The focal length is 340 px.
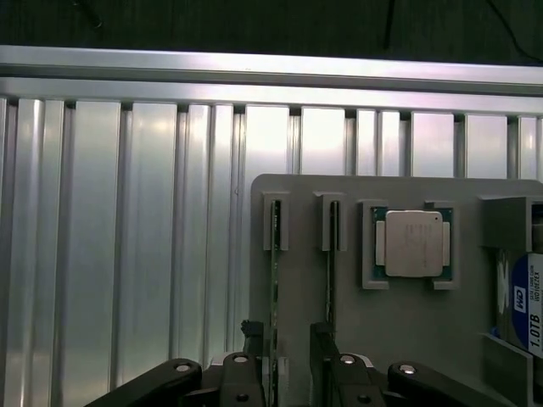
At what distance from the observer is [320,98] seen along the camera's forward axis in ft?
0.777

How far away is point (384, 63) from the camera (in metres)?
0.240

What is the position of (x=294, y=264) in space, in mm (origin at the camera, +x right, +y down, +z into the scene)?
(16, 38, 225)

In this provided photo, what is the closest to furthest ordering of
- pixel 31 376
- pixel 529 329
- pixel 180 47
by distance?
pixel 529 329 < pixel 31 376 < pixel 180 47

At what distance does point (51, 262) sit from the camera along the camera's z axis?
0.225 metres

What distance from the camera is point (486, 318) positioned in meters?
0.228

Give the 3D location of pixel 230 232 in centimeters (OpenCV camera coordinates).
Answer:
(-2.8, 1.7, 23.1)

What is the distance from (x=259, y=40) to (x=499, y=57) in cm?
81.7

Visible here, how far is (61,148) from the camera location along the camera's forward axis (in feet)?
0.747

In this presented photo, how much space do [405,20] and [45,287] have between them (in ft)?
4.170

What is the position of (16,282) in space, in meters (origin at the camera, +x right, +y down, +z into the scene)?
(-0.172, 0.051, 0.224)

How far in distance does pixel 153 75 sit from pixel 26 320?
18.9 cm

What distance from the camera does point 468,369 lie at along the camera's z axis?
22.7 cm

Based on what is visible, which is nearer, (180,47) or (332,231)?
(332,231)

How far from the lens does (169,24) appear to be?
1073 millimetres

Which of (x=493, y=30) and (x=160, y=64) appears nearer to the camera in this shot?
(x=160, y=64)

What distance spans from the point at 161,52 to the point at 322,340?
216mm

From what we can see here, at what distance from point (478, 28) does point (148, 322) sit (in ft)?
4.530

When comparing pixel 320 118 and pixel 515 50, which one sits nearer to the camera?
pixel 320 118

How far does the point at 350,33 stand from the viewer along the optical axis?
1.097 m

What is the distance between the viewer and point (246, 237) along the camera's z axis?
0.755 ft

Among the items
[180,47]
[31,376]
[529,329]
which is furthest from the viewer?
[180,47]

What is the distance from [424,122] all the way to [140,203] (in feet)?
0.684
